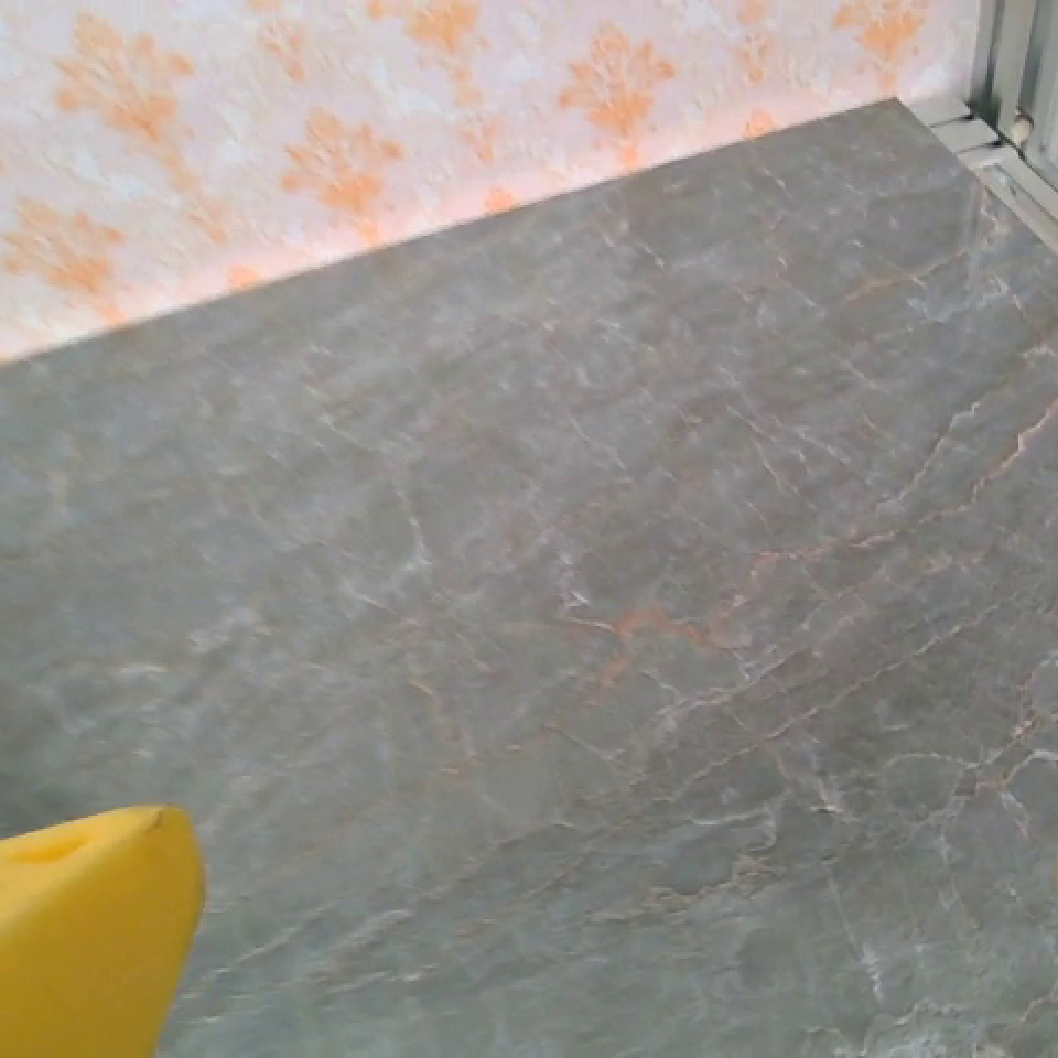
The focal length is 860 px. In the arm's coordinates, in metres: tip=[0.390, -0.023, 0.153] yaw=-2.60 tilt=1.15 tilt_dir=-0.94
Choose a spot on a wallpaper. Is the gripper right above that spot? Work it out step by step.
Wallpaper: pixel (128, 159)
Spot straight below the gripper: (745, 1044)
Error right in the image ≈ -0.248 m
Error up in the image ≈ 0.352 m
Image right, in the arm's axes = (cos(yaw), sin(yaw)) = (cos(-2.60), sin(-2.60)) = (-0.857, -0.516)
Image up, in the arm's axes = (-sin(yaw), cos(yaw)) = (0.516, -0.857)
Move = error right · image right + error up · image up = -0.248 · (-0.857, -0.516) + 0.352 · (0.516, -0.857) = (0.394, -0.174) m
Target = tip + move = (0.390, -0.023) + (0.394, -0.174) = (0.784, -0.197) m
Distance to move = √(0.394² + (-0.174)²) = 0.431 m
Lined up (within 0.02 m)? 0.431 ≥ 0.02, so no
